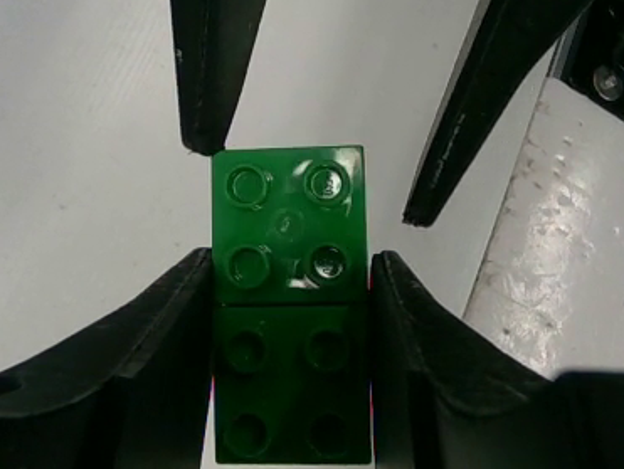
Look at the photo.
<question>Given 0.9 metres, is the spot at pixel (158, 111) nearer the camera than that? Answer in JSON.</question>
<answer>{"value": true}</answer>
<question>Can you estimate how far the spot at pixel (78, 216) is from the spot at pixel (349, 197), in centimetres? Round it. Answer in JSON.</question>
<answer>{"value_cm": 28}</answer>
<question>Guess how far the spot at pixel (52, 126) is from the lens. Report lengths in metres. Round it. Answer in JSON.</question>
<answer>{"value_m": 0.37}</answer>
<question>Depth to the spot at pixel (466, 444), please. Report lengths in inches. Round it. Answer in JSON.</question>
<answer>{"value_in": 2}</answer>
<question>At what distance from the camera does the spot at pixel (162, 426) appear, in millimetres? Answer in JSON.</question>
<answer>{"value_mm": 94}</answer>
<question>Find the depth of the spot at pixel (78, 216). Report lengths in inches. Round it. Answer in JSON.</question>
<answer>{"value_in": 15}</answer>
